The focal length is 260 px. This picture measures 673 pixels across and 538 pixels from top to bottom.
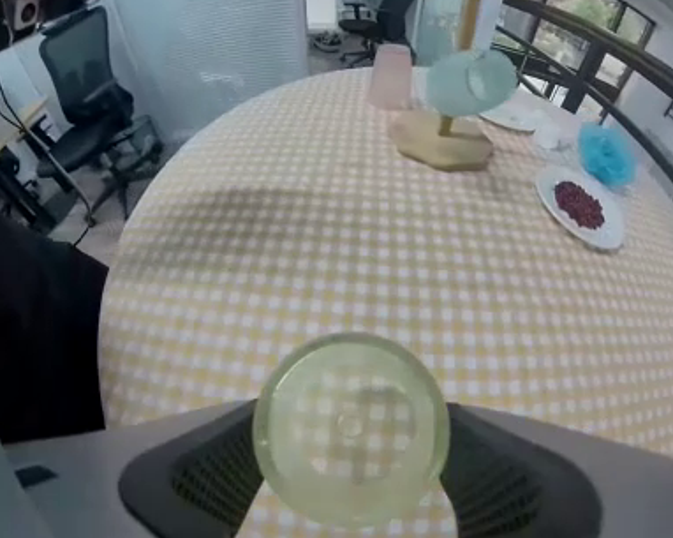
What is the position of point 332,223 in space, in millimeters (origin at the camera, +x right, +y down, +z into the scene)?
(-5, -51, 293)

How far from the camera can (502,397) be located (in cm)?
18.7

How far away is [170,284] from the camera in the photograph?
261mm

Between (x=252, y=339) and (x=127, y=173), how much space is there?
1872mm

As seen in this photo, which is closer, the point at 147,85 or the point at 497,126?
the point at 497,126

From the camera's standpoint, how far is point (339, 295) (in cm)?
24.7

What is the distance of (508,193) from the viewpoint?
31.2 cm

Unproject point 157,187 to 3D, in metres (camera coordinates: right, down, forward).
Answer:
(-0.265, -0.120, 0.351)

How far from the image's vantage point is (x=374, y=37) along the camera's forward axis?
2.261 metres

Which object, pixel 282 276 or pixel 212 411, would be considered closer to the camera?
pixel 212 411

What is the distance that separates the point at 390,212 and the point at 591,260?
26.4 cm

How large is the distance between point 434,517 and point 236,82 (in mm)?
2085

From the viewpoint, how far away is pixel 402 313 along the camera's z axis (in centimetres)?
23.4

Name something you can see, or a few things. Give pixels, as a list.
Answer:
- pale yellow-green cup (353, 429)

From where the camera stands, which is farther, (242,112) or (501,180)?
(242,112)

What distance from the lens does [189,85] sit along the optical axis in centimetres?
150.4

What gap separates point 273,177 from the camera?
0.341 metres

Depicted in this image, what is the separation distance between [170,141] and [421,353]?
2.438 m
